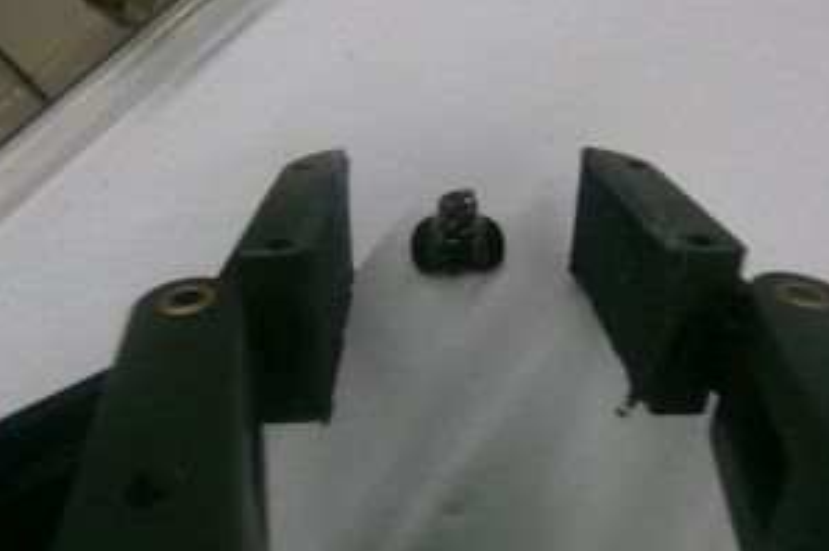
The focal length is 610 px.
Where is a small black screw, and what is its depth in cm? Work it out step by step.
Position in the image: (457, 240)
Opposite edges: (415, 230), (499, 230)
Size in the image = 499 - 415 = 84 px
True size: about 1.5 cm
Depth = focal length * true size / size in the image = 610 * 1.5 / 84 = 10.9 cm
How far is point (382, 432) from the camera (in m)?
0.098
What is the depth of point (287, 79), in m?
0.128
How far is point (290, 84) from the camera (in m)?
0.127
